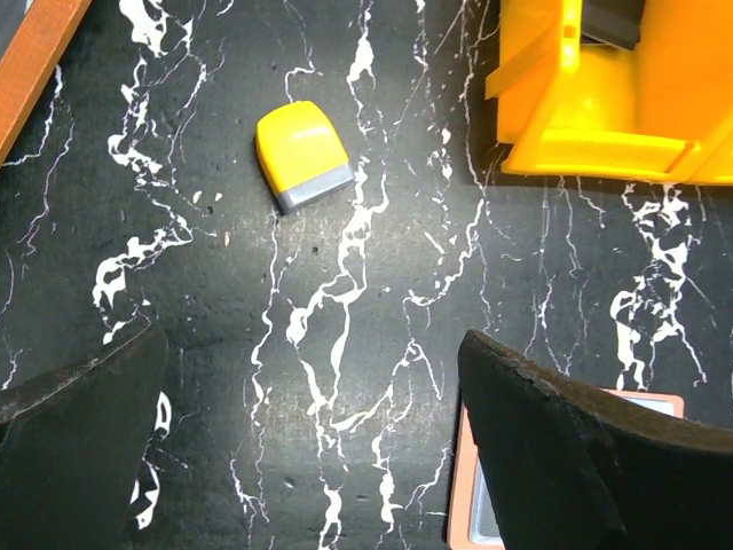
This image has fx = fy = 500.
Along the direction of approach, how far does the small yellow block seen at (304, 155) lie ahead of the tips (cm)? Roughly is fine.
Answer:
around 14 cm
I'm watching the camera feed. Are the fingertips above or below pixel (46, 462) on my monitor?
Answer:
above
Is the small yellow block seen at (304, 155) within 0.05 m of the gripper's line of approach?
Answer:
yes
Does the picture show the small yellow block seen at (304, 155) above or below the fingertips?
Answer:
above
